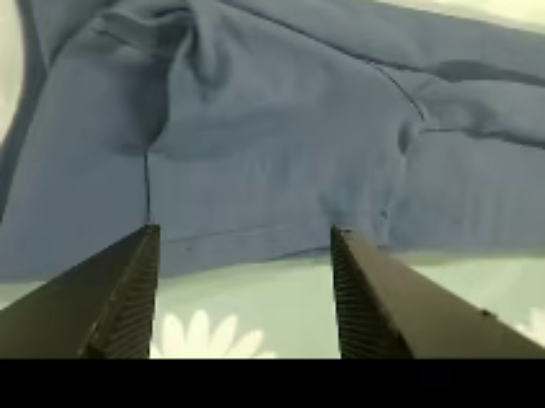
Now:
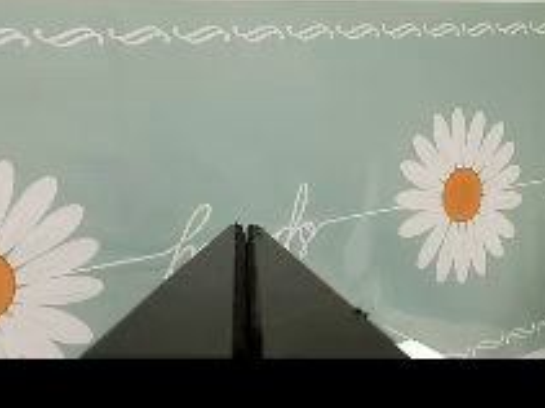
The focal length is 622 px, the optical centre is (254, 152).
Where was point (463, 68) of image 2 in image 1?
out of view
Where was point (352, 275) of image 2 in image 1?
out of view
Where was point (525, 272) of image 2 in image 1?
out of view
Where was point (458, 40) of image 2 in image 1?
out of view
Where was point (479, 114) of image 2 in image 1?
out of view
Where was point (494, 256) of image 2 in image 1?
out of view
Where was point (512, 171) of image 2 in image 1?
out of view
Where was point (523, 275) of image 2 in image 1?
out of view
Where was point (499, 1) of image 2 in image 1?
out of view
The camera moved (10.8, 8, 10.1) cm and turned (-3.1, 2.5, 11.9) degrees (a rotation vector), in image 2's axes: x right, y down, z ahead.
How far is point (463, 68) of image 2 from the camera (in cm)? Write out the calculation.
Same point in image 1: out of view, so can't triangulate
Depth ≈ 43.2 cm
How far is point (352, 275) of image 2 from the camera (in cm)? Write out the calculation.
Same point in image 1: out of view, so can't triangulate
Depth ≈ 39.4 cm
